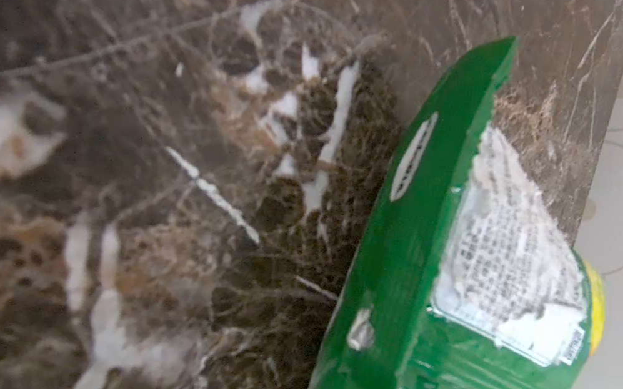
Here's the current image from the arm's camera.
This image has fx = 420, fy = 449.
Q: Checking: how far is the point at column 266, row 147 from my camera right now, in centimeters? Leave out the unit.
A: 10.0
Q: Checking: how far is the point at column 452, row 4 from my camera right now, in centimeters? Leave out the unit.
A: 13.7
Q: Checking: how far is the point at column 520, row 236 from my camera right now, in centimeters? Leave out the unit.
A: 11.0
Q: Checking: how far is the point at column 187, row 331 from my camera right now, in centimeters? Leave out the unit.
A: 9.4
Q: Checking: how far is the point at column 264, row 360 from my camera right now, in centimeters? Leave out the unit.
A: 11.0
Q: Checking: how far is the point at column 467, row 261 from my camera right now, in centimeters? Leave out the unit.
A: 10.1
